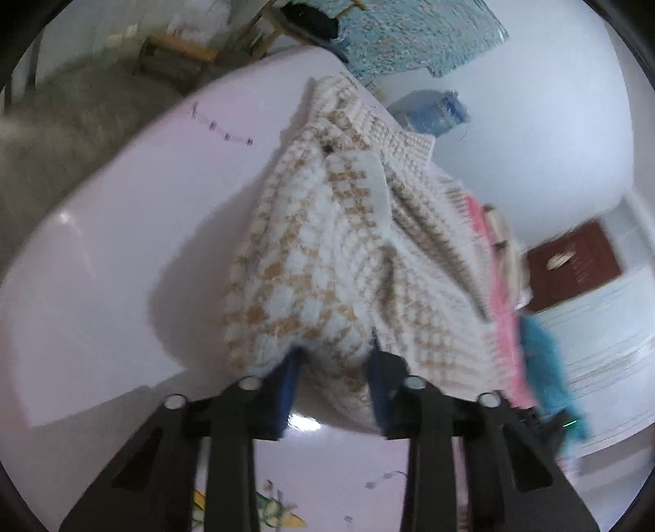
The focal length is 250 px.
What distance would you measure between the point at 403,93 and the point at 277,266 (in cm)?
185.3

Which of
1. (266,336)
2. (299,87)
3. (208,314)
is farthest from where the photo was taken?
(299,87)

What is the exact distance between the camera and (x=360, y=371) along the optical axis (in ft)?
0.338

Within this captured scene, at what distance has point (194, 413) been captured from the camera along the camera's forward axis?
0.063 meters

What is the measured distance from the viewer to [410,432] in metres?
0.063

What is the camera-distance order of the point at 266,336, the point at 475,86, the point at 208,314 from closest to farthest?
the point at 266,336, the point at 208,314, the point at 475,86

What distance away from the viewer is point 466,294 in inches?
11.82

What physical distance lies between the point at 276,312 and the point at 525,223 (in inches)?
111.44

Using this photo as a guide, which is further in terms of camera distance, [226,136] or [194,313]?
[226,136]

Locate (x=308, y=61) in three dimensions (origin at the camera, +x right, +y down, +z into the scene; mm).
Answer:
(-32, -356, 306)

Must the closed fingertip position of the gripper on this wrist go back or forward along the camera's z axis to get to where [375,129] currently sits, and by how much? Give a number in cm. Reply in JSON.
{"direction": "forward", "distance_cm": 12.6}

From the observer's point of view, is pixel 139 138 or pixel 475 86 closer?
pixel 139 138

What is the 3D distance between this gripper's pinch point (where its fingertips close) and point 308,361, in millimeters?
25

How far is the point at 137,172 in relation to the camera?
0.104 meters

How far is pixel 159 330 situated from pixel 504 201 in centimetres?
252.4

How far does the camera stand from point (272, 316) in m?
0.089

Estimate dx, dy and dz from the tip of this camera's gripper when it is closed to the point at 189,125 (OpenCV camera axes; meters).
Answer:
(-0.096, -0.140, 0.004)

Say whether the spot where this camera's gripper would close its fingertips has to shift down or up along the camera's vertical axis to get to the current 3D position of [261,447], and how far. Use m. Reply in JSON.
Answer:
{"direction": "down", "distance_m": 0.043}

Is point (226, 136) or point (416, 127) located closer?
point (226, 136)

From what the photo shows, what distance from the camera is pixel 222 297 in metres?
0.120

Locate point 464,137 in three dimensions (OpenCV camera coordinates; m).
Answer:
(1.012, -1.021, 1.457)

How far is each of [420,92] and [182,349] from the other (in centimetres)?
190.5

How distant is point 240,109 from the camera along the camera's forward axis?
0.173 metres

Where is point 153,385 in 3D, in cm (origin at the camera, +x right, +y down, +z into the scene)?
(-7.6, 4.8, 8.4)

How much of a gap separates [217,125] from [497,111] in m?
1.976

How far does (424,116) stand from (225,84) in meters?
1.632

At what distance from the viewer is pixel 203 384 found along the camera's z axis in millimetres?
98
